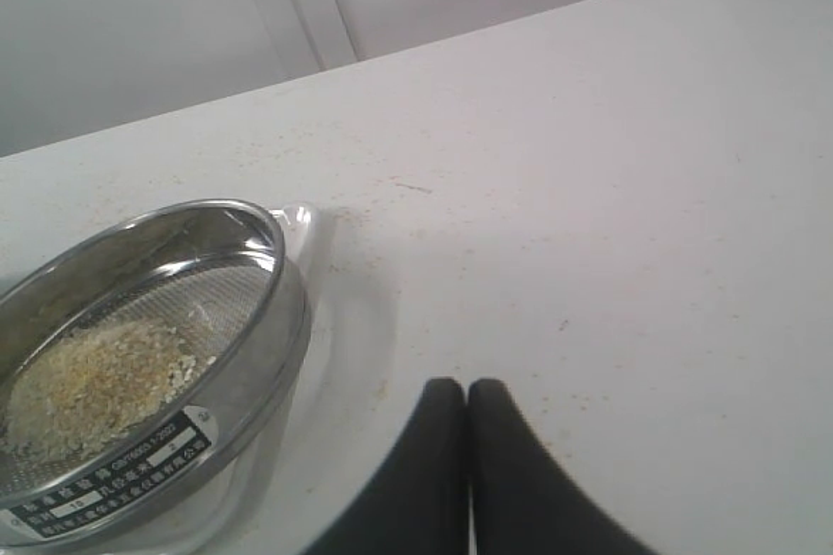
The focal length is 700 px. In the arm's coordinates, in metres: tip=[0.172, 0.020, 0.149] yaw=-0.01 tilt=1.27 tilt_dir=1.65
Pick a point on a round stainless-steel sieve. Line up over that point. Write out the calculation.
Round stainless-steel sieve: pixel (266, 341)
Where the gripper would land: below the image
Offset right in the image ≈ -0.115 m
Offset up in the image ≈ 0.153 m
Image right, in the arm's axes = (cos(yaw), sin(yaw)) = (cos(-0.01), sin(-0.01)) = (1.000, -0.010)
Image up, in the arm's axes = (-sin(yaw), cos(yaw)) = (0.010, 1.000)
Move = offset right × image right + offset up × image up = -0.115 × (1.000, -0.010) + 0.153 × (0.010, 1.000) = (-0.113, 0.154) m
Target = tip + move = (0.172, 0.020) + (-0.113, 0.154) = (0.059, 0.174) m
Length of the move = √((-0.113)² + 0.154²) = 0.191 m
Lined up before the move (within 0.02 m)? 0.191 ≥ 0.02, so no
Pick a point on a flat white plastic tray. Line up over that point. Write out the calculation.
Flat white plastic tray: pixel (260, 466)
Where the gripper would land: below the image
Offset right in the image ≈ -0.124 m
Offset up in the image ≈ 0.113 m
Image right, in the arm's axes = (cos(yaw), sin(yaw)) = (cos(-0.01), sin(-0.01)) = (1.000, -0.010)
Image up, in the arm's axes = (-sin(yaw), cos(yaw)) = (0.010, 1.000)
Move = offset right × image right + offset up × image up = -0.124 × (1.000, -0.010) + 0.113 × (0.010, 1.000) = (-0.123, 0.114) m
Target = tip + move = (0.172, 0.020) + (-0.123, 0.114) = (0.049, 0.134) m
Length of the move = √((-0.123)² + 0.114²) = 0.168 m
Lined up before the move (within 0.02 m)? 0.168 ≥ 0.02, so no
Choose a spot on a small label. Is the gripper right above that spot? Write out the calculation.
Small label: pixel (107, 493)
Where the gripper would land: below the image
Offset right in the image ≈ -0.166 m
Offset up in the image ≈ 0.083 m
Image right, in the arm's axes = (cos(yaw), sin(yaw)) = (cos(-0.01), sin(-0.01)) = (1.000, -0.010)
Image up, in the arm's axes = (-sin(yaw), cos(yaw)) = (0.010, 1.000)
Move = offset right × image right + offset up × image up = -0.166 × (1.000, -0.010) + 0.083 × (0.010, 1.000) = (-0.165, 0.085) m
Target = tip + move = (0.172, 0.020) + (-0.165, 0.085) = (0.007, 0.105) m
Length of the move = √((-0.165)² + 0.085²) = 0.186 m
Lined up (within 0.02 m)? 0.186 ≥ 0.02, so no
